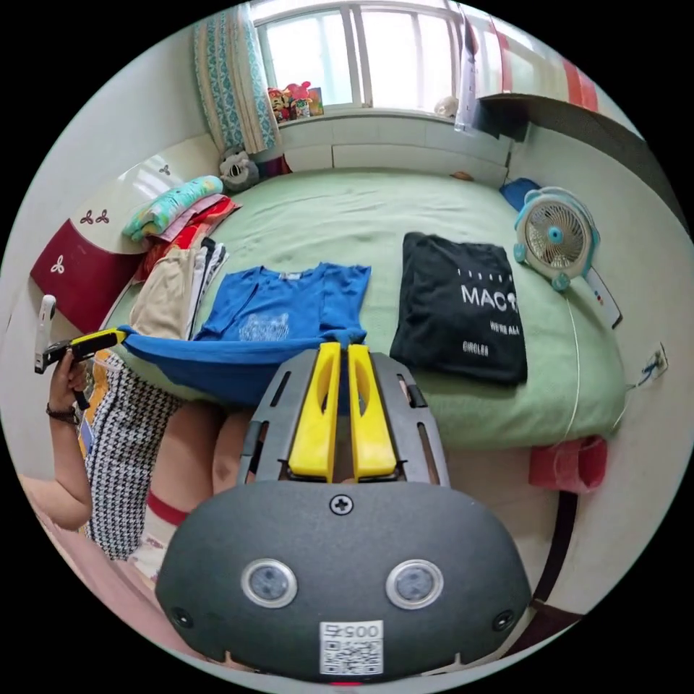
point (x=488, y=251)/point (x=222, y=209) farther from lens = point (x=222, y=209)
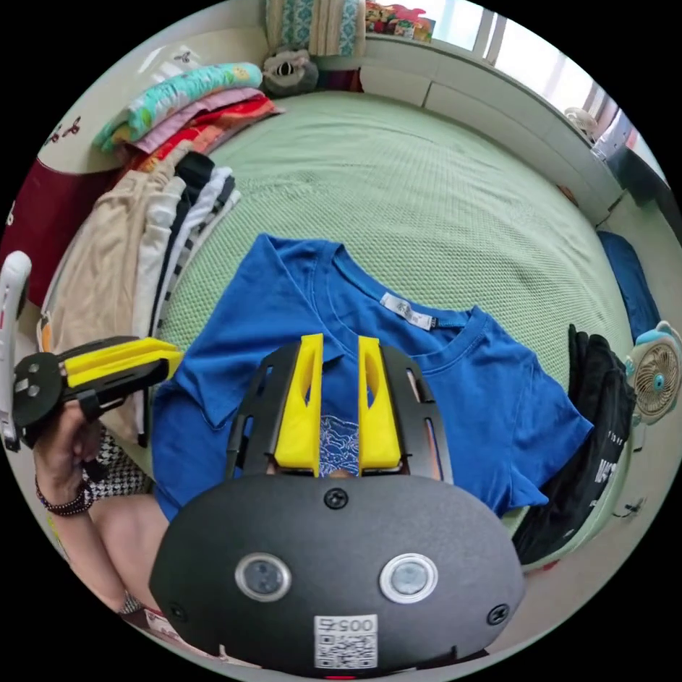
point (x=470, y=455)/point (x=354, y=190) farther from lens = point (x=354, y=190)
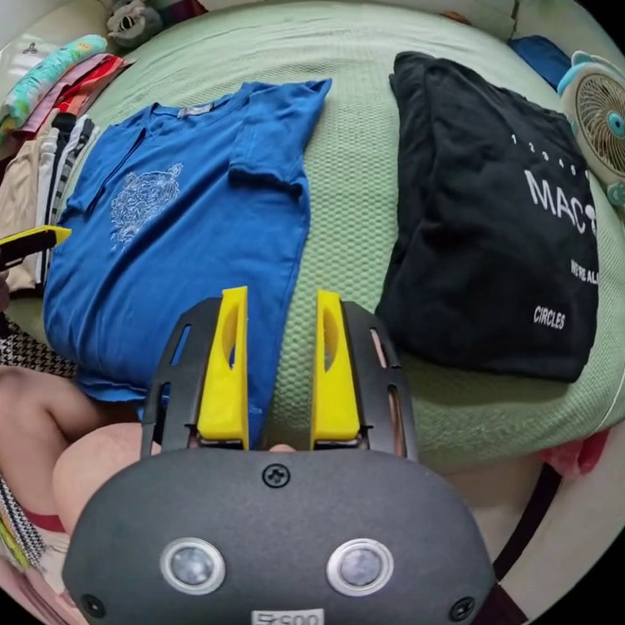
point (x=169, y=179)/point (x=258, y=376) farther from lens = point (x=169, y=179)
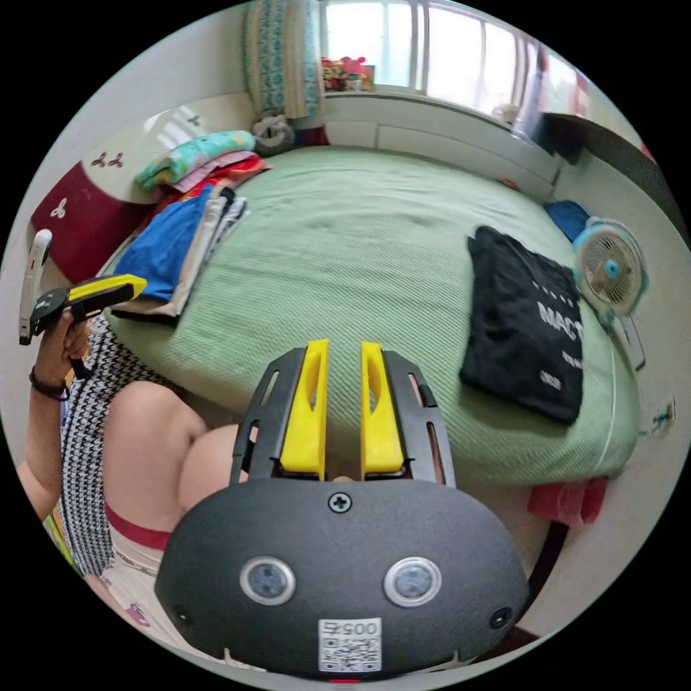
point (x=499, y=488)/point (x=445, y=239) farther from lens = point (x=445, y=239)
